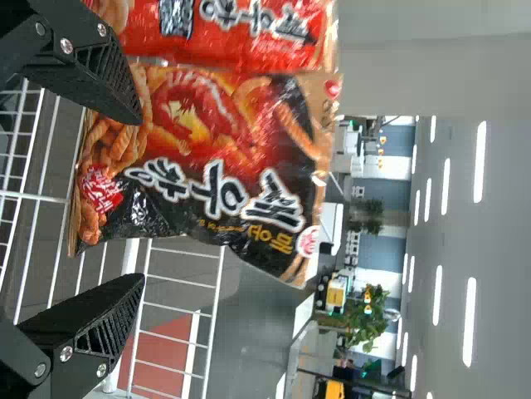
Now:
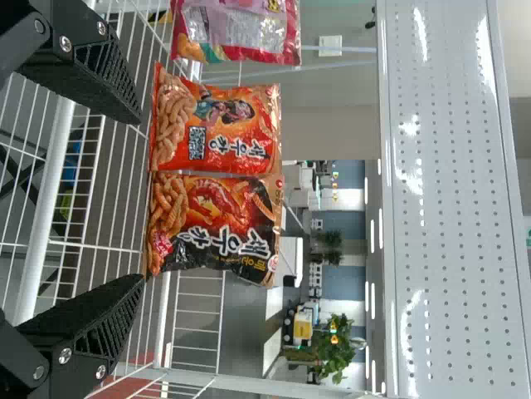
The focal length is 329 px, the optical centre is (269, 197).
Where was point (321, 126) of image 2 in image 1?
[378, 70]
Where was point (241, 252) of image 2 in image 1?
[246, 215]
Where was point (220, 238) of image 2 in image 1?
[205, 185]
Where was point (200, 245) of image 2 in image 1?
[171, 195]
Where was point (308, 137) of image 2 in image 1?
[360, 85]
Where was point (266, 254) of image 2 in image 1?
[296, 224]
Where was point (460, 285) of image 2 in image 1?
out of view
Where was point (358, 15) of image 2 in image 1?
out of view
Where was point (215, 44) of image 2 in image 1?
out of view
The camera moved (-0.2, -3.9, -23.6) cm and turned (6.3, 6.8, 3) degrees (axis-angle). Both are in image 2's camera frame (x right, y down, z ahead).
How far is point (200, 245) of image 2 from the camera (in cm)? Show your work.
In image 1: (171, 195)
Lens distortion: small
Without the rotation = (171, 195) rotated by (-6.3, -6.8, -3) degrees = (127, 239)
Parallax in x = 127 - 200 = -73 px
Pixels from centre = 127 - 269 = -142 px
Depth = (focal length * move right - pixels from centre * move ahead) / parallax = (329 * (-0.2) - (-142) * (-23.6)) / (-73) = (-65.8 - 3351.2) / (-73) = -3417 / (-73) = 46.8 cm
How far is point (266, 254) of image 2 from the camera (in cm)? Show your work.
In image 1: (296, 224)
Lens distortion: small
Without the rotation = (296, 224) rotated by (-6.3, -6.8, -3) degrees = (259, 260)
Parallax in x = 259 - 266 = -7 px, too small to triangulate
Estimated depth ≈ 47.4 cm
